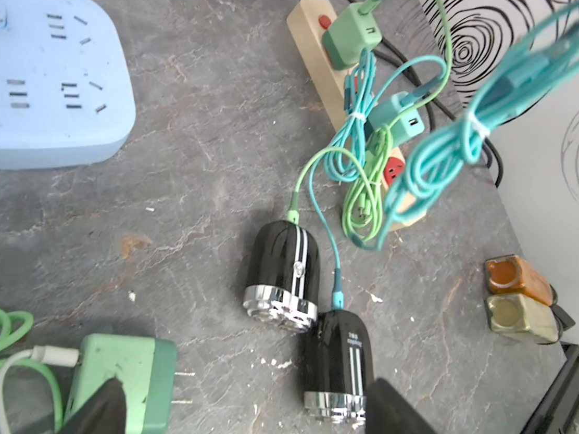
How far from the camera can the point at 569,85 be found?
0.613 meters

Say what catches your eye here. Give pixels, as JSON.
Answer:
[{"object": "green cable", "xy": [294, 216]}, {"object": "teal cable", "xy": [339, 301]}]

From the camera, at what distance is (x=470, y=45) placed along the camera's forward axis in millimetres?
700

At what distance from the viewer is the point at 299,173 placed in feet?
1.070

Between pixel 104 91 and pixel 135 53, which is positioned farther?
pixel 135 53

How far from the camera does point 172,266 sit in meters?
0.221

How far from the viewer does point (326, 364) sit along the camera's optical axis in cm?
25.2

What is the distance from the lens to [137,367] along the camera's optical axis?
0.169 meters

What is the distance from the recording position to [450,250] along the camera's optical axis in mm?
472

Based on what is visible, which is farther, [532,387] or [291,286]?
[532,387]

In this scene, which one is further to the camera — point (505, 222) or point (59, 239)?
point (505, 222)

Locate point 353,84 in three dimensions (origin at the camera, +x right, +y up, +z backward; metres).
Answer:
(0.057, 0.115, -0.323)

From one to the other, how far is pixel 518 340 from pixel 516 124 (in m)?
0.357

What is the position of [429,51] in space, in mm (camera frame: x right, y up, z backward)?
(244, 279, -641)

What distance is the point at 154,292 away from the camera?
209mm

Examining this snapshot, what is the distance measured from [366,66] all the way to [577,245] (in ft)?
1.733

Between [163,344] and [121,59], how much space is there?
0.529 feet

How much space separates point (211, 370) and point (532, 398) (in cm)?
46.4
